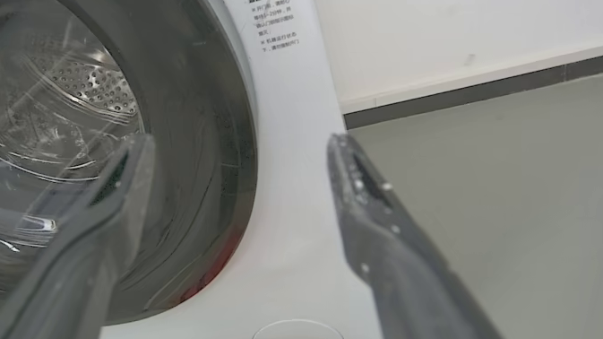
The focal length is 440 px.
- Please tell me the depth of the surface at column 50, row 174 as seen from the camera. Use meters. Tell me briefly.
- The surface at column 50, row 174 sits about 0.467 meters away.
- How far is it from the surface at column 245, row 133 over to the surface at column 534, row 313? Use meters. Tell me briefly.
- 0.438 meters or so.
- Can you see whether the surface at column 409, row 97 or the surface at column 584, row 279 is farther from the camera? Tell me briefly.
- That would be the surface at column 409, row 97.
